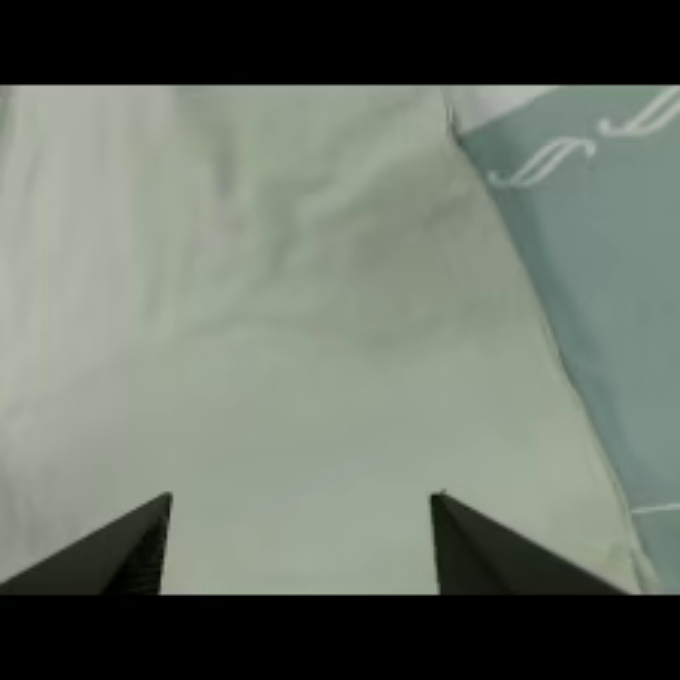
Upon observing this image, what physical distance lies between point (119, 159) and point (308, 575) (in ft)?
0.70

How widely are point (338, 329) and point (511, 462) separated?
0.08 meters

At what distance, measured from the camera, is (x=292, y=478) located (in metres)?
0.31

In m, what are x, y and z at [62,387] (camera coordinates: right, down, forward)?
(-0.131, 0.005, 0.392)

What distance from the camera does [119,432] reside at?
1.226ft

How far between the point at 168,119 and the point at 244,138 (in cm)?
4.2

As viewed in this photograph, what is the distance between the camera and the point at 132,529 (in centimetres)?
16.5

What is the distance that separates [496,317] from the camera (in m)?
0.24

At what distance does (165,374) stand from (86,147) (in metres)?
0.12

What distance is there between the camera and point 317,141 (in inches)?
10.31

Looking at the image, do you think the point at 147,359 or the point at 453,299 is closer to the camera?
the point at 453,299

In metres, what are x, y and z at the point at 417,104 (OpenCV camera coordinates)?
(0.041, -0.092, 0.236)

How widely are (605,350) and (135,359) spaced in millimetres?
222

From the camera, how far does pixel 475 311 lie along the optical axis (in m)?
0.24

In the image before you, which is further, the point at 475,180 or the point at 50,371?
the point at 50,371

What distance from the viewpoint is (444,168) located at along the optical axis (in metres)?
0.23

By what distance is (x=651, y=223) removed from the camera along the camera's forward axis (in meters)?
0.20

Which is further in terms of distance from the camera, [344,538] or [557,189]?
[344,538]

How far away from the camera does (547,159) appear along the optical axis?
0.21 metres

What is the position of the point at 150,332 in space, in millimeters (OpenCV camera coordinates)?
(-71, -22, 341)

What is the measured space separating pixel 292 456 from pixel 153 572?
0.443ft
